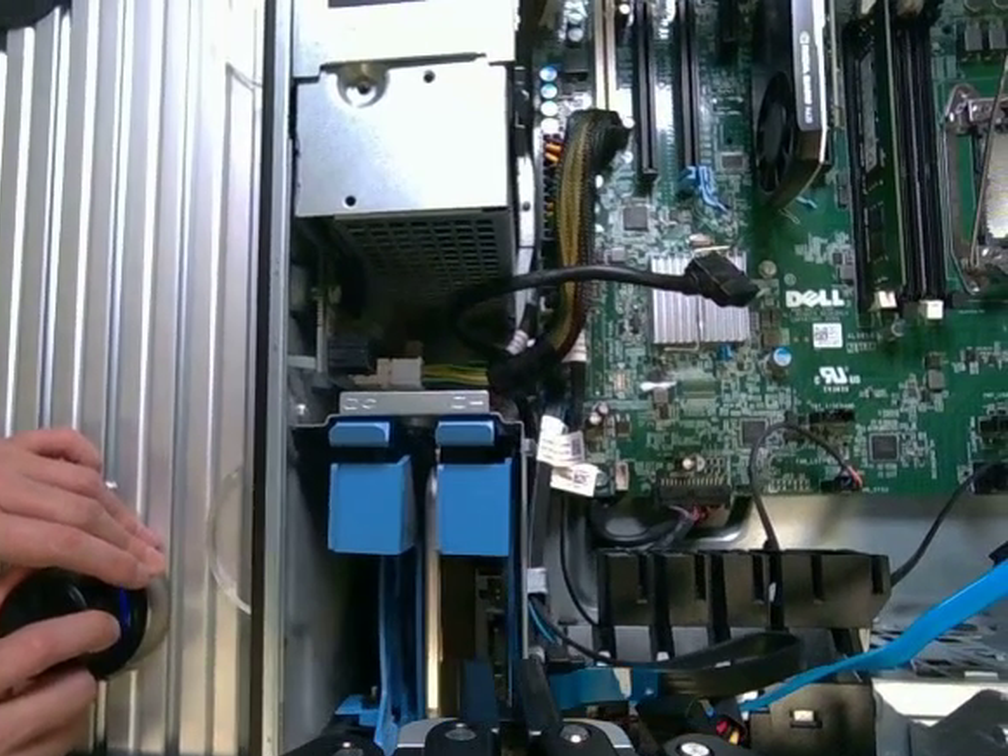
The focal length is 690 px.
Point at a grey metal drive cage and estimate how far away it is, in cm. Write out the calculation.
Location: (420, 403)
Edge pixels: (339, 404), (488, 402)
Size in pixels = √((488 − 339)² + (404 − 402)²) = 149 px
Physical size ≈ 4.4 cm
Depth = focal length × physical size / size in pixels = 690 × 4.4 / 149 = 20.4 cm
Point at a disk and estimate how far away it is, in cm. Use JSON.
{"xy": [474, 519], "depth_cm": 19.7}
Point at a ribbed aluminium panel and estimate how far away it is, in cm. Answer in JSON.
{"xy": [104, 262], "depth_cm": 39.5}
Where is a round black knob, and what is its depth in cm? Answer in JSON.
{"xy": [108, 602], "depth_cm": 33.2}
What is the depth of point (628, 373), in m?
0.332
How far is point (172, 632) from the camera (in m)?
0.371
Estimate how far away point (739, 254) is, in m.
0.328
